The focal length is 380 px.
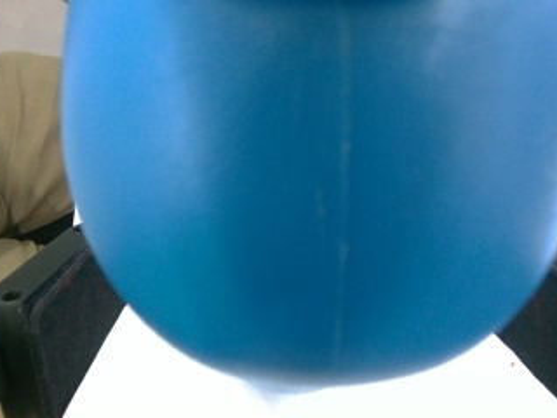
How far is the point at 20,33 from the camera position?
105.8 cm

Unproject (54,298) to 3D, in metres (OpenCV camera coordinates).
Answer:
(-0.038, 0.015, 0.063)

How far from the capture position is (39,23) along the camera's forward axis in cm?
106.7

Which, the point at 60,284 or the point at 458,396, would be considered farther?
the point at 458,396

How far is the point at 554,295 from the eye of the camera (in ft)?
0.240

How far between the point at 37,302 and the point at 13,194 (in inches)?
14.77

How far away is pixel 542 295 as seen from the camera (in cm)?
7.6

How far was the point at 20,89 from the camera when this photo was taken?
0.353 m

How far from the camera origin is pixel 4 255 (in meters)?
0.318

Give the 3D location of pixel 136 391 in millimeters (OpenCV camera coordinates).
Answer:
(-65, 84, 170)

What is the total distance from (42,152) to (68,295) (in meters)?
0.359

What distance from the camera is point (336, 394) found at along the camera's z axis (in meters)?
0.171

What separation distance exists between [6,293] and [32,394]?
18 millimetres

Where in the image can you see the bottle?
(315, 190)

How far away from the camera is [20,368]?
59mm

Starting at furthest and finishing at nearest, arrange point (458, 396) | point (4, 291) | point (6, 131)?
point (6, 131), point (458, 396), point (4, 291)

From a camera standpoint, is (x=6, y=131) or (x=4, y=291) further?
(x=6, y=131)
